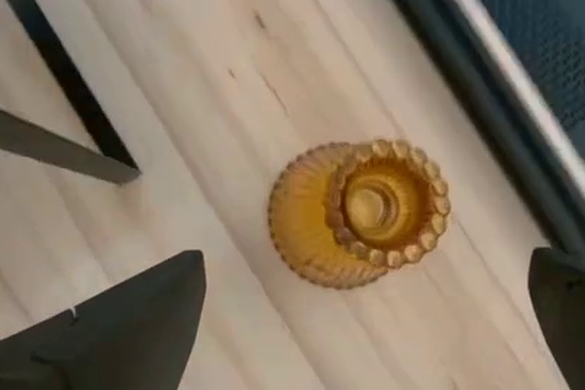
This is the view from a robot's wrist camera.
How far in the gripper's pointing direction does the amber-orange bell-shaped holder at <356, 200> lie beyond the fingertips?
about 4.3 centimetres
